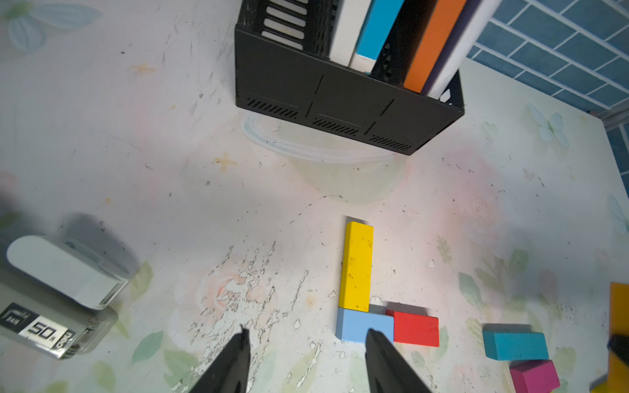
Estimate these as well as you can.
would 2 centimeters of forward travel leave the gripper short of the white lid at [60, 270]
Yes.
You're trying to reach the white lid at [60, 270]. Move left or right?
Left.
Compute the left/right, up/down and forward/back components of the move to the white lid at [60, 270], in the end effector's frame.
18.0 centimeters to the left, 2.2 centimeters down and 6.0 centimeters forward.
